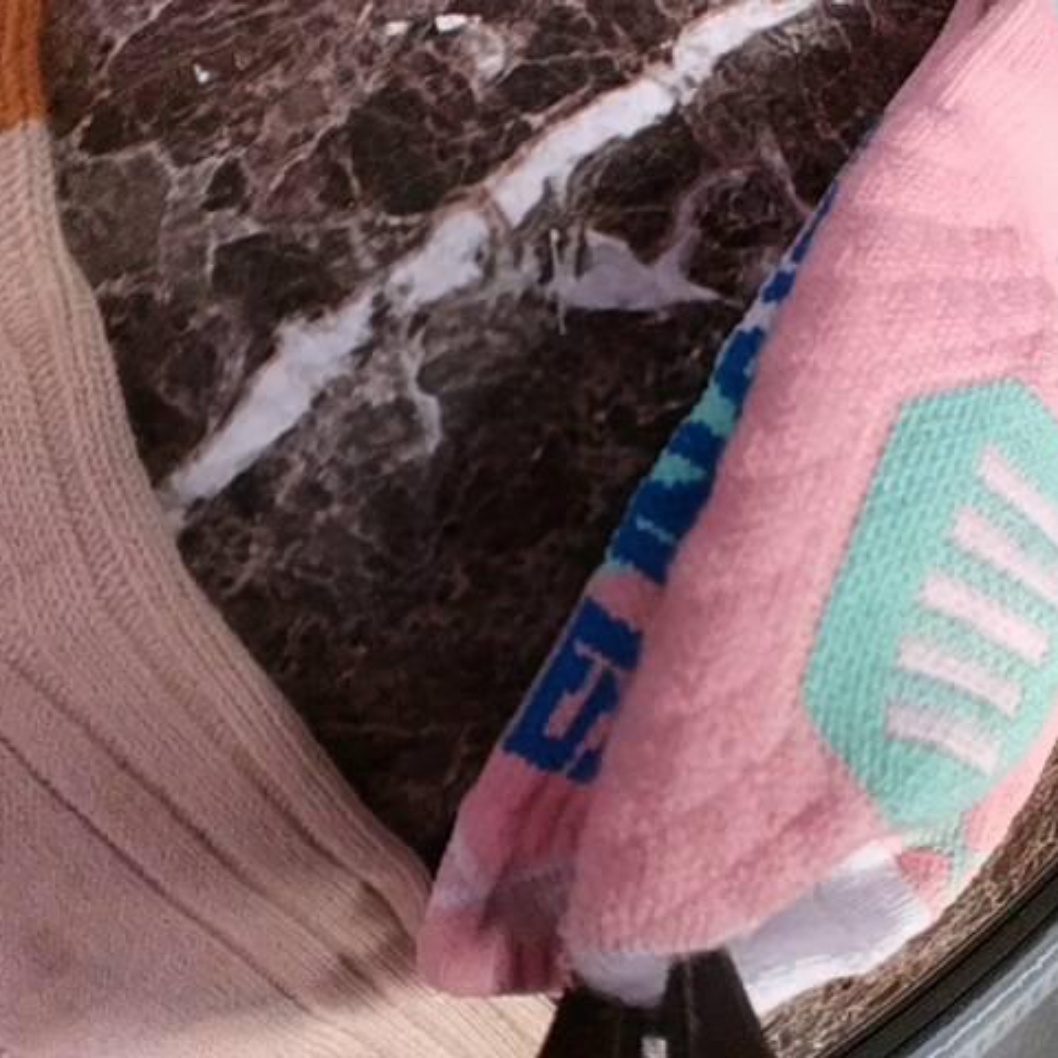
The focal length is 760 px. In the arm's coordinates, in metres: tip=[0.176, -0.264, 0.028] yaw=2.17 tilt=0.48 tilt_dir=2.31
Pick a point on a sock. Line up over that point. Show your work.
Sock: pixel (1034, 292)
Where the gripper would land: (600, 857)
Gap right in the image ≈ 0.052 m
Gap up in the image ≈ 0.080 m
Image right, in the arm's axes = (cos(yaw), sin(yaw)) = (cos(2.17), sin(2.17)) = (-0.564, 0.826)
Image up, in the arm's axes = (-sin(yaw), cos(yaw)) = (-0.826, -0.564)
Move = gap right × image right + gap up × image up = 0.052 × (-0.564, 0.826) + 0.080 × (-0.826, -0.564) = (-0.095, -0.002) m
New position = tip + move = (0.176, -0.264) + (-0.095, -0.002) = (0.081, -0.266) m
Distance to move = √((-0.095)² + (-0.002)²) = 0.095 m
Already lined up (within 0.02 m)? 0.095 ≥ 0.02, so no
